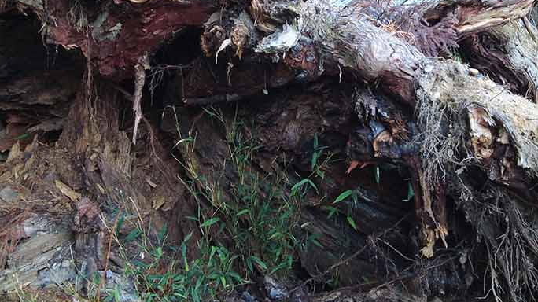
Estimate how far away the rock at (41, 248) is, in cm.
400.0
